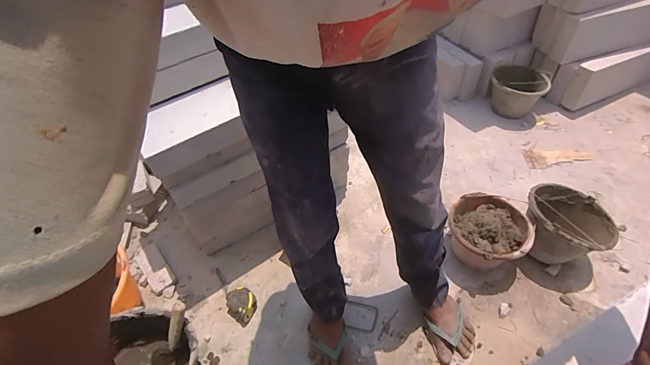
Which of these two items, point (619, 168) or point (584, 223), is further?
point (619, 168)

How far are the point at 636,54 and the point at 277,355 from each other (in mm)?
1891

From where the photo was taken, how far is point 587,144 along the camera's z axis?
4.792 feet

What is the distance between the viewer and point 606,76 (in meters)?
1.515

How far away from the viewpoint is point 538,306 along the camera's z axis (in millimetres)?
1009

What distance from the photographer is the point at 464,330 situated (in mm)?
943

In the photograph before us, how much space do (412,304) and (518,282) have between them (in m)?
0.340

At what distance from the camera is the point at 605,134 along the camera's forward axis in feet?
4.859

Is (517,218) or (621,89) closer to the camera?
(517,218)

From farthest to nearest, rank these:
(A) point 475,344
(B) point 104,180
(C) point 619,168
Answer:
(C) point 619,168, (A) point 475,344, (B) point 104,180

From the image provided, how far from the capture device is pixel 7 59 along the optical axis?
9.8 cm

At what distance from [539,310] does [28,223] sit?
1199mm

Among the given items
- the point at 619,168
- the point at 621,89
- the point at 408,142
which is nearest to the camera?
the point at 408,142

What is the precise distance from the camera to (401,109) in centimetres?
57.2

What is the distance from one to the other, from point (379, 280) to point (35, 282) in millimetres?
1051

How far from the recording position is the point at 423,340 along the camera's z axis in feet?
3.167

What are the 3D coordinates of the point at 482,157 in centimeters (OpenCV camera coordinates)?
(65.8, -10.6, 144.1)

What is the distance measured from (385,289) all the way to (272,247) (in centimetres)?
40.7

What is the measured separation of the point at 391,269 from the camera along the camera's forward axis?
1104 millimetres

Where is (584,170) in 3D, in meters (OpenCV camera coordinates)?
(1.026, -0.047, 1.362)

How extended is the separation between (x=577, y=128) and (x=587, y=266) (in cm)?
73.2

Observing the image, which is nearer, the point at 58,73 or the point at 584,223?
the point at 58,73

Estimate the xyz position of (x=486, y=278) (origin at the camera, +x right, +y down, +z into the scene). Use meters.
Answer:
(0.504, 0.300, 1.078)
